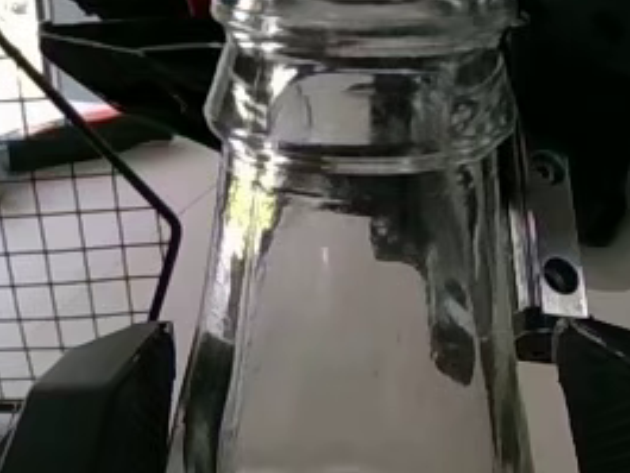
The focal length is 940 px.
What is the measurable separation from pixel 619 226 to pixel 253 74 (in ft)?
0.34

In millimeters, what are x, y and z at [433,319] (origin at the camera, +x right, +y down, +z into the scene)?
(11, 8, 89)

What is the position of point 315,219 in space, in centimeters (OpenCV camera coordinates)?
(0.0, -0.2, 9.0)

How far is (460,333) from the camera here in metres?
0.09

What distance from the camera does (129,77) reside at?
0.529ft

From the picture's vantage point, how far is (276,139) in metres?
0.09

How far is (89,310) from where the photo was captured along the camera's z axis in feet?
1.25

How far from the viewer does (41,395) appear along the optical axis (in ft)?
0.28

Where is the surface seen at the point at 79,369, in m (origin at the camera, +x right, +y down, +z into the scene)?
(-0.023, 0.013, 0.093)

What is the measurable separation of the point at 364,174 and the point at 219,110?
16 millimetres

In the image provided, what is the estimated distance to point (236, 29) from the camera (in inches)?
3.59

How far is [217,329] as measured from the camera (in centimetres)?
9.4

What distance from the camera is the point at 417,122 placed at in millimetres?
88

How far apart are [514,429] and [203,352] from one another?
0.104ft

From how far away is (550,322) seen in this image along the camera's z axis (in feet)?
0.43

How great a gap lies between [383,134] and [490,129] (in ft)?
0.03

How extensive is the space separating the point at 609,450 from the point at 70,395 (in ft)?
0.18

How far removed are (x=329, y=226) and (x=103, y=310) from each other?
1.005 ft
